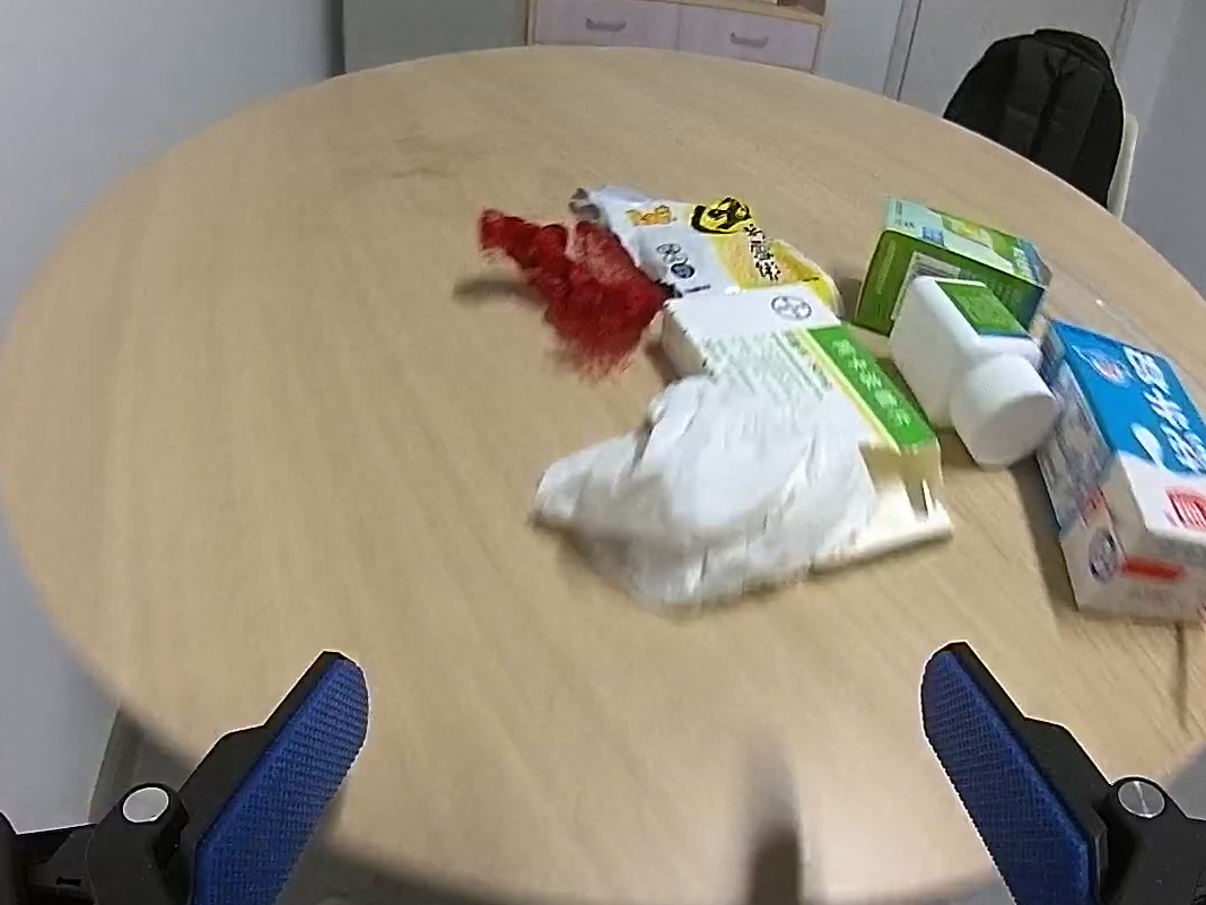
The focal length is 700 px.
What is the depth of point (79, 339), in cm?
23.8
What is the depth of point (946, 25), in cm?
194.8
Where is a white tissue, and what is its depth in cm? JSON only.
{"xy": [733, 490], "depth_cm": 16.6}
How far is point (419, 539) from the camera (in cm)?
18.5
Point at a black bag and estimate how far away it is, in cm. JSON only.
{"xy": [1040, 93], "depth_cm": 91.4}
